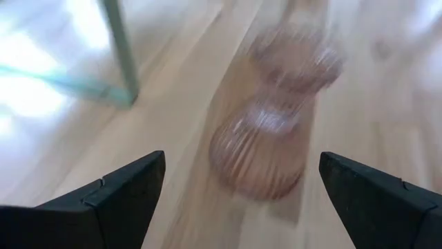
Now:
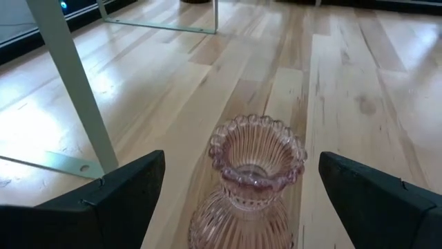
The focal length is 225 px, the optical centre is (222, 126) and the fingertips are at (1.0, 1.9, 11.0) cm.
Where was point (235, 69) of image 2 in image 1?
[251, 6]
